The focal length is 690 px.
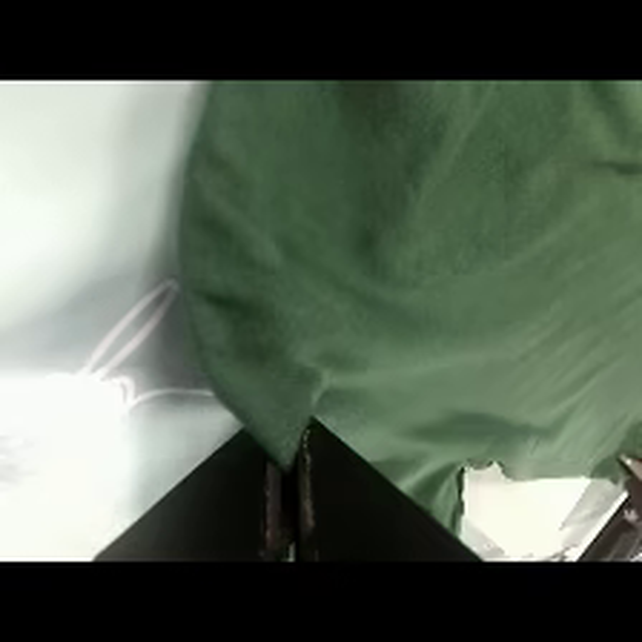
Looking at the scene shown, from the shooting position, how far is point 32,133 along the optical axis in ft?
0.36
